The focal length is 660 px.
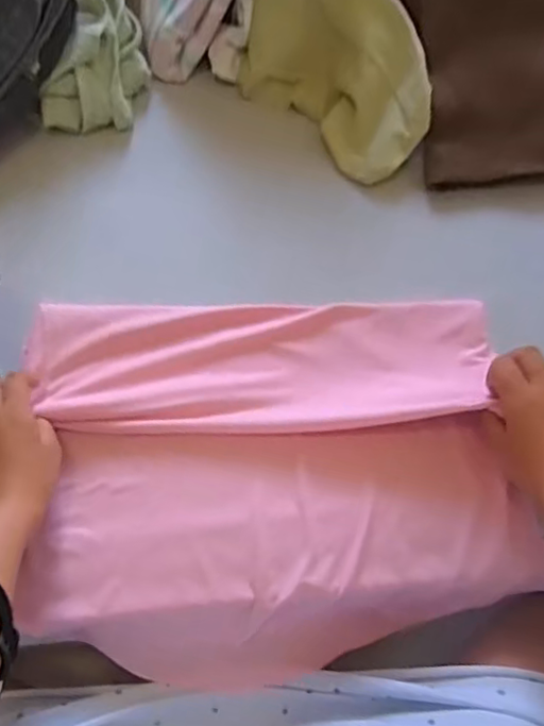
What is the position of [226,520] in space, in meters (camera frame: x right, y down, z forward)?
(-0.040, 0.143, 0.562)

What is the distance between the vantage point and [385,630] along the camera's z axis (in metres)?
0.574

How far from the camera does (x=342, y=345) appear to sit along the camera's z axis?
638 mm

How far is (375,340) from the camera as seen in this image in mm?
637

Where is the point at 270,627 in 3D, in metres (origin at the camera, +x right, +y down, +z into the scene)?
(-0.001, 0.248, 0.573)

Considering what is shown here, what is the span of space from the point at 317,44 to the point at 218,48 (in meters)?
0.103

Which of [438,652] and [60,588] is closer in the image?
[60,588]

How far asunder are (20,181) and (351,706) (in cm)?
61.5

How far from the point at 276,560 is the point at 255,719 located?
16.1 centimetres

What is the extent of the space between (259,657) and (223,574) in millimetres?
102

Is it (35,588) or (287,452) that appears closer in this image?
(35,588)

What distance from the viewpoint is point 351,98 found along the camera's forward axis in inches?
28.73

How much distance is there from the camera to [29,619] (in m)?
0.511

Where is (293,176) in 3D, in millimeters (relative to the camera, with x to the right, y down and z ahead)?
(17, -172, 742)

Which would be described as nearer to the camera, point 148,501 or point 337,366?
point 148,501

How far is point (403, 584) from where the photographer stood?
21.55 inches

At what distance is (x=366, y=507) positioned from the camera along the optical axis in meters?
0.570

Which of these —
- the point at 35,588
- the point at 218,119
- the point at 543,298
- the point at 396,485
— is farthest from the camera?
the point at 218,119

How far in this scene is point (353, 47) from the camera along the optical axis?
2.385 feet

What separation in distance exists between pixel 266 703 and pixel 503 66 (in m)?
0.631

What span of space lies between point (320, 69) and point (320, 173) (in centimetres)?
9.2

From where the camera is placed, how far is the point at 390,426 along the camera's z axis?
60.5cm

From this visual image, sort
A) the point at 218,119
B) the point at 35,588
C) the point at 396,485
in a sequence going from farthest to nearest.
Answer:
the point at 218,119, the point at 396,485, the point at 35,588
